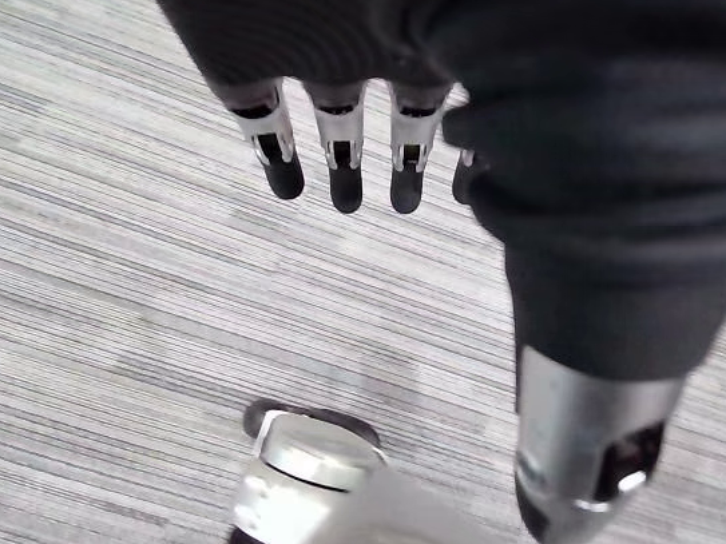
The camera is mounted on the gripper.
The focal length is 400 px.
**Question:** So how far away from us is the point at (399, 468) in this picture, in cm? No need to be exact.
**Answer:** 51 centimetres from the camera.

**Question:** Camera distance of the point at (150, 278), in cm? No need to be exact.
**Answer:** It's 55 centimetres away.

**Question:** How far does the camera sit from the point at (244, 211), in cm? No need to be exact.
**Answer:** 59 centimetres or so.

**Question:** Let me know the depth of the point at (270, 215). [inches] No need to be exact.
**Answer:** It's about 23 inches away.

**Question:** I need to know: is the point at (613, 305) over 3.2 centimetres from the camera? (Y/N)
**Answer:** Y

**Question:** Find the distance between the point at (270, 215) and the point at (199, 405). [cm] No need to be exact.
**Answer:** roughly 27 centimetres

